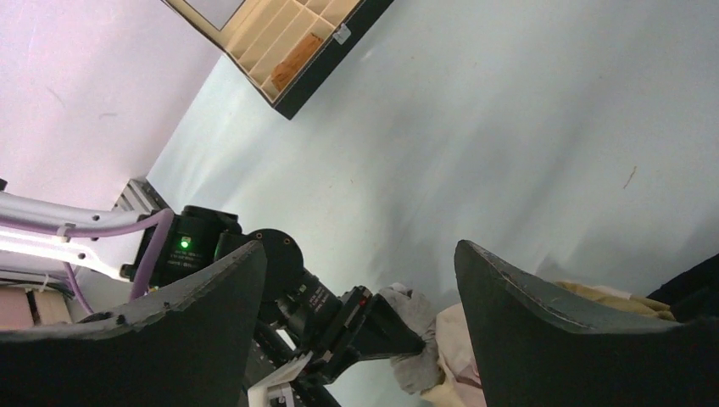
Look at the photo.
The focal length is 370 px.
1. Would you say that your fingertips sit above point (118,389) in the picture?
Yes.
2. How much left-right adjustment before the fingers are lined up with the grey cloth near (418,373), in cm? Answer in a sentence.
My estimate is 6.0 centimetres to the right.
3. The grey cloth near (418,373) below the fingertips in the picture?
Yes.
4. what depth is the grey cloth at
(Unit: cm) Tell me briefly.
Close to 38.4 centimetres.
